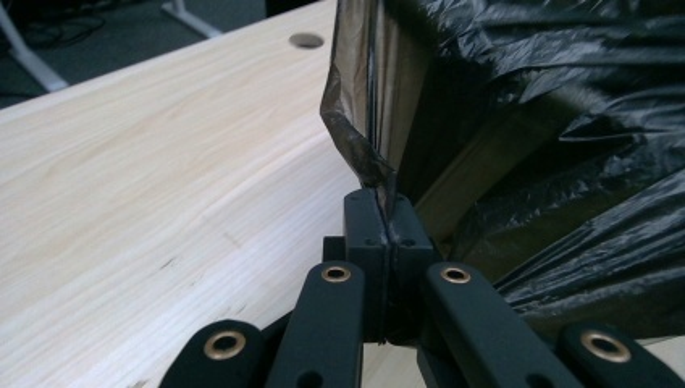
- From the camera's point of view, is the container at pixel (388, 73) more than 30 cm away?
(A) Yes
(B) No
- B
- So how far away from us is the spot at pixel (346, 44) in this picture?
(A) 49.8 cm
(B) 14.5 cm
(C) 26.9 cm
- B
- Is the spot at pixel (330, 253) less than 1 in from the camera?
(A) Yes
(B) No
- B
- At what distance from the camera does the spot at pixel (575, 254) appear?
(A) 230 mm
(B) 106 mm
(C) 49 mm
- B
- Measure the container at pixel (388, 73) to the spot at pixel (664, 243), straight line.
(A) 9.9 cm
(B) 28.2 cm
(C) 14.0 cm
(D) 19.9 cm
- A
